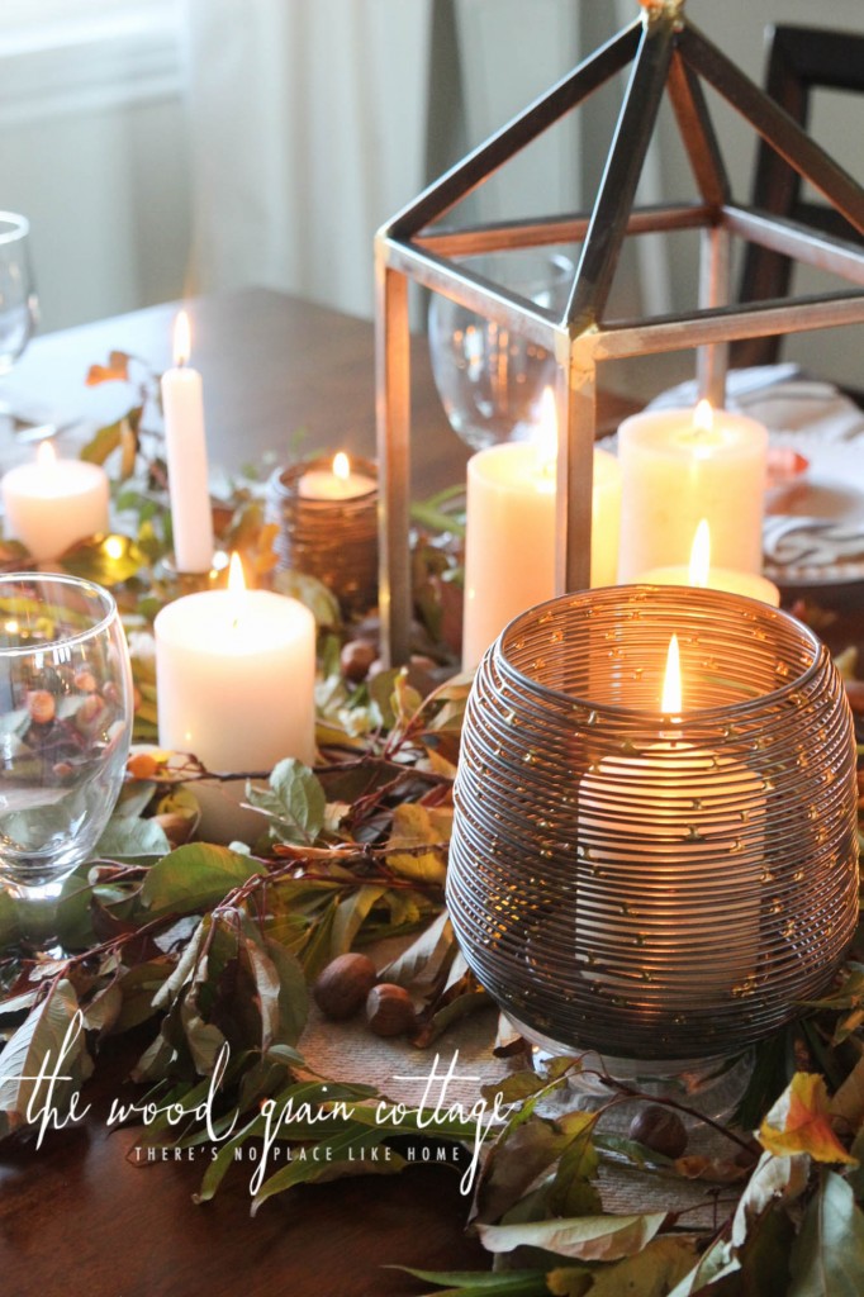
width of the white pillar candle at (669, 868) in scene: 64 mm.
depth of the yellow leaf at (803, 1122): 755 mm.
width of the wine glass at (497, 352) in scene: 79 mm.
